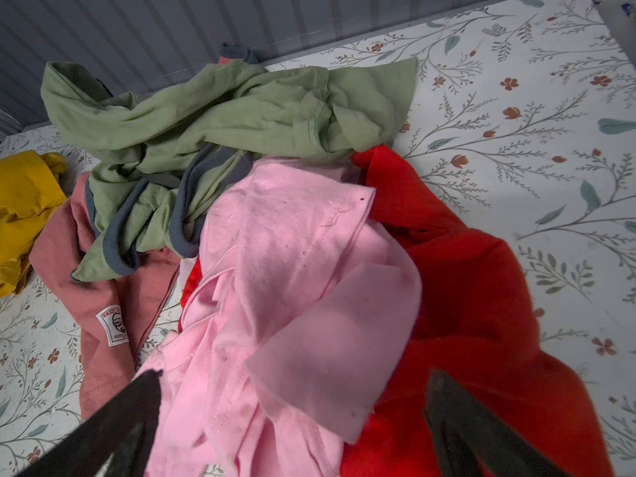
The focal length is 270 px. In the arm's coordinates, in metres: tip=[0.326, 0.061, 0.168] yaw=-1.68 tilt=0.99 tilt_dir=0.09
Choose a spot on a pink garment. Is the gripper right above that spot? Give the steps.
Pink garment: at (264, 355)
Where the gripper would land: (312, 385)
Error right in the image ≈ -0.023 m
Error up in the image ≈ 0.014 m
Image right, in the arm's axes = (cos(yaw), sin(yaw)) = (cos(-1.68), sin(-1.68)) = (-0.109, -0.994)
Image up, in the arm's axes = (-sin(yaw), cos(yaw)) = (0.994, -0.109)
Move = error right · image right + error up · image up = -0.023 · (-0.109, -0.994) + 0.014 · (0.994, -0.109) = (0.016, 0.021) m
New position = tip + move = (0.326, 0.061) + (0.016, 0.021) = (0.342, 0.082) m
Length of the move = √(0.016² + 0.021²) = 0.026 m
Lined up (within 0.02 m)? 0.026 ≥ 0.02, so no
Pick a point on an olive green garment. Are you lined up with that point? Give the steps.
Olive green garment: at (312, 113)
Where the gripper would land: (312, 385)
Error right in the image ≈ -0.001 m
Error up in the image ≈ 0.220 m
Image right, in the arm's axes = (cos(yaw), sin(yaw)) = (cos(-1.68), sin(-1.68)) = (-0.109, -0.994)
Image up, in the arm's axes = (-sin(yaw), cos(yaw)) = (0.994, -0.109)
Move = error right · image right + error up · image up = -0.001 · (-0.109, -0.994) + 0.220 · (0.994, -0.109) = (0.219, -0.023) m
New position = tip + move = (0.326, 0.061) + (0.219, -0.023) = (0.545, 0.038) m
Length of the move = √(0.219² + (-0.023)²) = 0.220 m
Lined up (within 0.02 m)? 0.220 ≥ 0.02, so no
